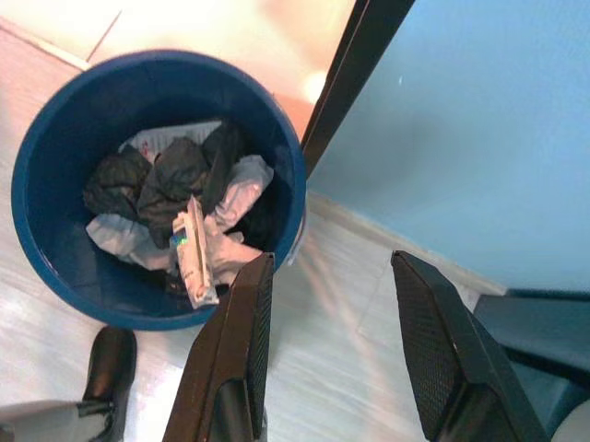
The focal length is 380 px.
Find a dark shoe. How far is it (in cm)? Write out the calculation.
Location: (112, 370)
Edge pixels: (87, 381), (129, 388)
Apparent span = √((129 − 87)² + (388 − 381)²) = 43 px
True span ≈ 6.1 cm
Depth = focal length × true span ÷ apparent span = 380 × 6.1 ÷ 43 = 53.9 cm
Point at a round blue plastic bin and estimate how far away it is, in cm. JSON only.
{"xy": [134, 92], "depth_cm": 47.4}
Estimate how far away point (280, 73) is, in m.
0.744
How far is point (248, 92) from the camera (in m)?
0.436
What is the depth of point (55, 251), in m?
0.412
